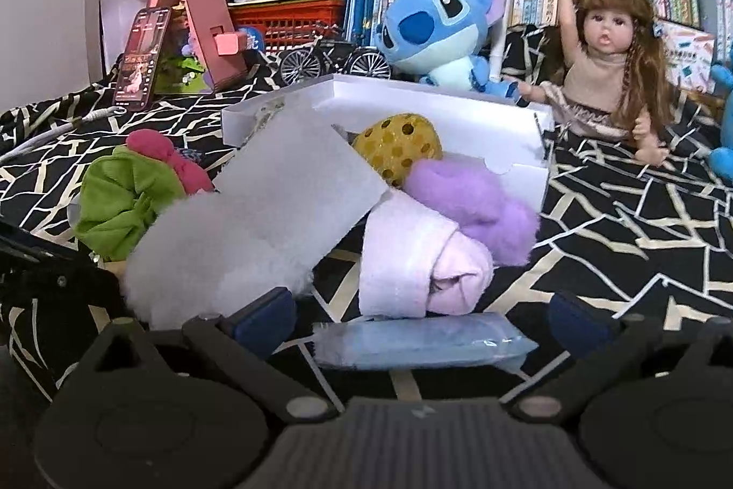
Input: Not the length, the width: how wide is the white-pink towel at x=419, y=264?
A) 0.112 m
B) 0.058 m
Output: B)
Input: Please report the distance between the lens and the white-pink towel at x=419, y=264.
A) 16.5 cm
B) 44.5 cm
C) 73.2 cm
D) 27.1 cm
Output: A)
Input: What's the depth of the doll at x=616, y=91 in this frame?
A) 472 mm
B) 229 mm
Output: A)
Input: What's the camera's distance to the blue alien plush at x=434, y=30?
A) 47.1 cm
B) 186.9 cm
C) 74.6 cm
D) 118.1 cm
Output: A)
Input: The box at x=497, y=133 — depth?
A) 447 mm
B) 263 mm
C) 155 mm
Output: A)
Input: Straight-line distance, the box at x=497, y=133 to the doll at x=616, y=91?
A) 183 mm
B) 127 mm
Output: A)
